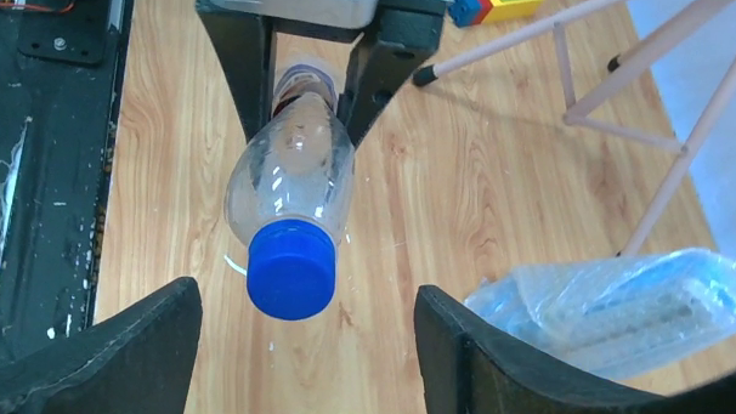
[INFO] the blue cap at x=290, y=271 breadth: 2.8 centimetres
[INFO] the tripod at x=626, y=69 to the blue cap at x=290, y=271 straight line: 51.3 centimetres
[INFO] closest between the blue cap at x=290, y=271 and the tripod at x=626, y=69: the blue cap
